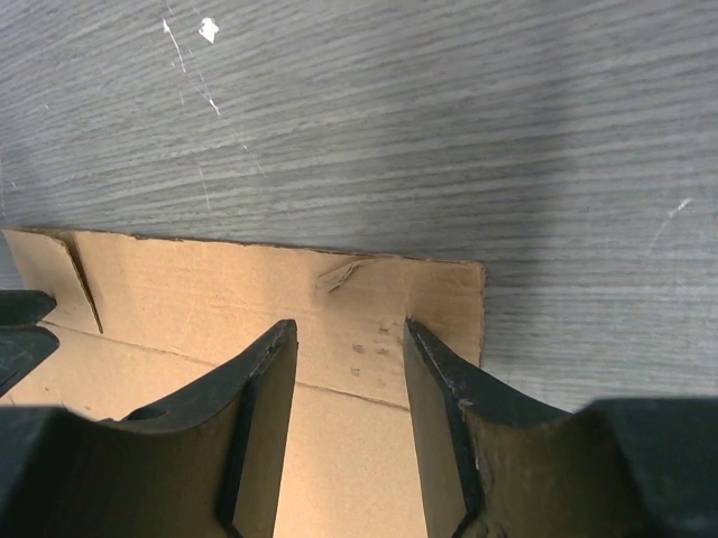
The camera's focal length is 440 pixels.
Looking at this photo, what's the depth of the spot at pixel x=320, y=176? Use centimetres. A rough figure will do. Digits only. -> 15
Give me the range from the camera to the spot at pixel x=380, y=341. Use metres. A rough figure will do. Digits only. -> 0.16
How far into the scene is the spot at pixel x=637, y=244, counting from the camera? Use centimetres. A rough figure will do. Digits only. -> 12
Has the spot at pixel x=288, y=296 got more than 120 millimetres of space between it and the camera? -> yes
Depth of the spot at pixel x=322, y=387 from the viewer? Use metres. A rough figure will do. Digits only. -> 0.18
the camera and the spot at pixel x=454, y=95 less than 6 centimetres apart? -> no
